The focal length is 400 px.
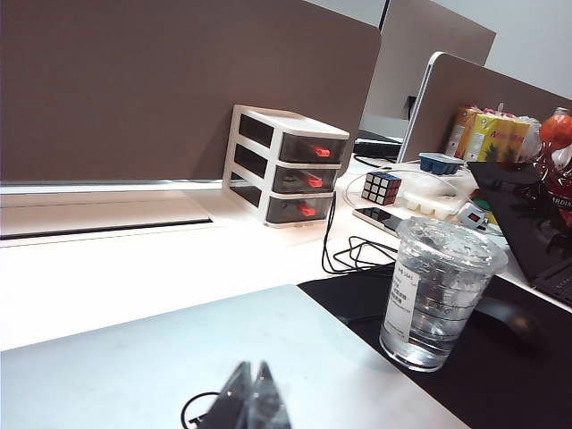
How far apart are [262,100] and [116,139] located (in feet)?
0.820

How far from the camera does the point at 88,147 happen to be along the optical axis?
576mm

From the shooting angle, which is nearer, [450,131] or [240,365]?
[240,365]

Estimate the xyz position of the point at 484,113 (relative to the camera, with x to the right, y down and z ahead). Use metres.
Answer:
(0.468, -0.249, 0.998)

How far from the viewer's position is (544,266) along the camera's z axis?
2.206 ft

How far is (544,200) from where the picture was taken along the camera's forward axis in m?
0.844

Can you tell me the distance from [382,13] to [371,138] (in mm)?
603

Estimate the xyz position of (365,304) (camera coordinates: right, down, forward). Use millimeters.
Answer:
(81, 100, 458)

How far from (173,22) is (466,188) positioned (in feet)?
2.374

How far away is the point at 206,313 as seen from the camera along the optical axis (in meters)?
0.357

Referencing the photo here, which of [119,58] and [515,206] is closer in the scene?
[119,58]

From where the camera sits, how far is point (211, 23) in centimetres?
59.7

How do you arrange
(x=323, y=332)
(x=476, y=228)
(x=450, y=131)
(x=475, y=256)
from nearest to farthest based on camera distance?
(x=475, y=256), (x=323, y=332), (x=476, y=228), (x=450, y=131)

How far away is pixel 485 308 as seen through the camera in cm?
47.2

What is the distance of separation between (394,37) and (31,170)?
41.14 inches

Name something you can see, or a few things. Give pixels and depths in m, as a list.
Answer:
- laptop lid [134,357]: 0.292 m
- cup [437,294]: 0.343 m

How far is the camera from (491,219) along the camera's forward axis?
85.8 centimetres

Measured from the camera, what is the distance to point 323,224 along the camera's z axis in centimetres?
69.4
